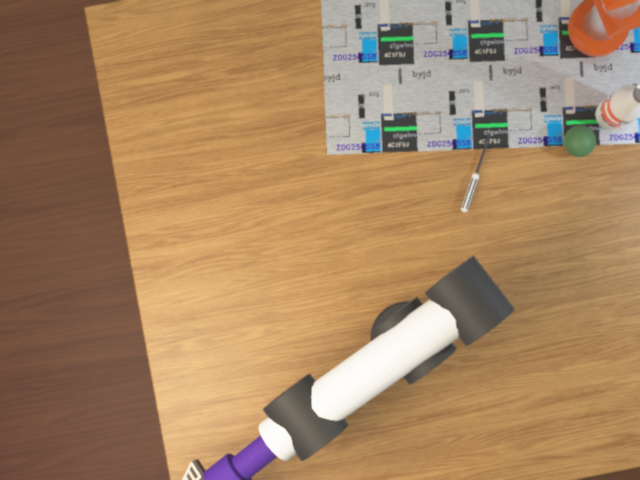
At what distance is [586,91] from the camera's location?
2.235 metres

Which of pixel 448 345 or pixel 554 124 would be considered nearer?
pixel 448 345

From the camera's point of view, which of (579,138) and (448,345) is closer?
(448,345)

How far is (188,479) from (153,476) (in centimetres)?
92.0

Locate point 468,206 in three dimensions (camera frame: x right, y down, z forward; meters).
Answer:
(0.268, -0.061, 2.215)

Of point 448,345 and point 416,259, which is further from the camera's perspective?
point 416,259

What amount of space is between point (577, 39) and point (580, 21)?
0.033 metres

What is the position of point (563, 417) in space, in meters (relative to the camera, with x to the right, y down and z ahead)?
(0.438, 0.319, 2.205)

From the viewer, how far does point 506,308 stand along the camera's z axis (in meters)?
1.926

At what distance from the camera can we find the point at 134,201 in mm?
2233

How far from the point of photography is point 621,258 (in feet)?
7.281

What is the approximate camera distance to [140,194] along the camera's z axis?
7.328ft

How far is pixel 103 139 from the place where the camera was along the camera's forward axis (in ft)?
9.866

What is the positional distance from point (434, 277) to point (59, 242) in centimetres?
114.7

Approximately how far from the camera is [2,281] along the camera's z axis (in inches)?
117.75

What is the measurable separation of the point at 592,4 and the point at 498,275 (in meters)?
0.517

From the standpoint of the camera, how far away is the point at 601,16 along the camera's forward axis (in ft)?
6.721

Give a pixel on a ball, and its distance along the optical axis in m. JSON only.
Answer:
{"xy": [579, 141], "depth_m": 2.174}
